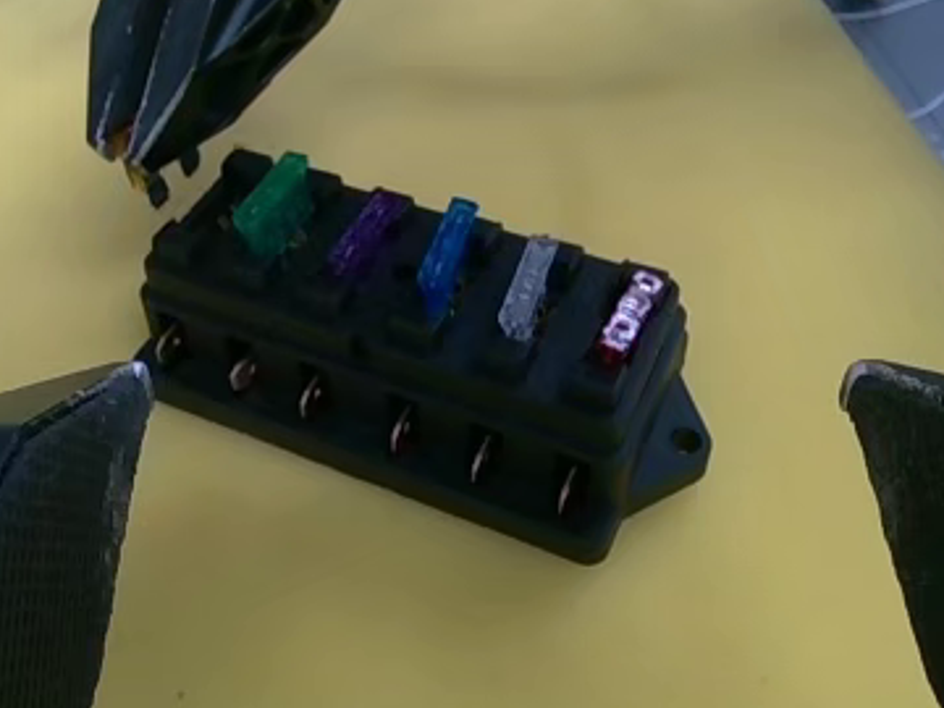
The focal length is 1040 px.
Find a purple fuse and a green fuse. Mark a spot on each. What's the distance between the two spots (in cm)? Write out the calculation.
Purple fuse: pixel (357, 245), depth ~ 17.7 cm
Green fuse: pixel (276, 211), depth ~ 17.7 cm
Gap in the image plane ~ 1.5 cm
Depth gap = 17.7 - 17.7 = 0.0 cm
Distance = sqrt(gap in the image plane**2 + depth gap**2) = sqrt(1.5**2 + 0.0**2) = 1.5 cm
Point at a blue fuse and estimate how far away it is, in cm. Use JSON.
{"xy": [439, 276], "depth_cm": 16.8}
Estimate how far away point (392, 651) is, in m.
0.163
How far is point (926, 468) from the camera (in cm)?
8.9
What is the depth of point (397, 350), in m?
0.167
